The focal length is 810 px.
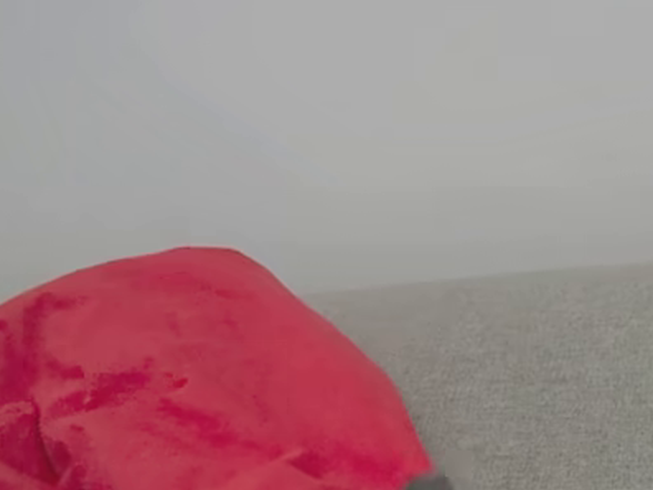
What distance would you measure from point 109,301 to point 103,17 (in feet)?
0.950

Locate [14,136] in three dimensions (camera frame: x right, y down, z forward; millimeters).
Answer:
(-200, -69, 654)

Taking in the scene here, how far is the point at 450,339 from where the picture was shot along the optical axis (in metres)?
0.368

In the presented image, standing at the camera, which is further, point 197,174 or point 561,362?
point 197,174

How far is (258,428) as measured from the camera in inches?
11.26

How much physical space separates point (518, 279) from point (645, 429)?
0.145 meters

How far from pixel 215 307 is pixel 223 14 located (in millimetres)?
273

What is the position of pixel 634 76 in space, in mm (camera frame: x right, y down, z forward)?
(186, -108, 496)

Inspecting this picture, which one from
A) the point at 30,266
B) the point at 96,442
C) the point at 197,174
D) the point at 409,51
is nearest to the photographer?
the point at 96,442

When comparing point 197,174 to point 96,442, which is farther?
point 197,174

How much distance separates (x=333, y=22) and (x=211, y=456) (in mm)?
334

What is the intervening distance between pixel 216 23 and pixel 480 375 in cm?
32.0

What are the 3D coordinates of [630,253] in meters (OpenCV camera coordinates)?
(0.208, 0.002, 0.553)

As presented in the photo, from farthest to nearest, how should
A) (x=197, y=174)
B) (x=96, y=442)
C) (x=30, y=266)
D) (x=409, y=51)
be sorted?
(x=30, y=266) → (x=197, y=174) → (x=409, y=51) → (x=96, y=442)

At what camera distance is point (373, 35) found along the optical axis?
0.537 meters

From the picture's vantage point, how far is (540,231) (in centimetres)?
56.7

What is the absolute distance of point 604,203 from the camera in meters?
0.542

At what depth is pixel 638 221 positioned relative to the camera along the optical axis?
54.1 centimetres

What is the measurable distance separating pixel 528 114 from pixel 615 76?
61 millimetres

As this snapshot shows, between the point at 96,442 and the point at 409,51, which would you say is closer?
the point at 96,442

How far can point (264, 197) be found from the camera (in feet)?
2.036

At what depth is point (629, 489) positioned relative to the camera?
25.0 centimetres

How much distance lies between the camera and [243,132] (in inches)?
23.62
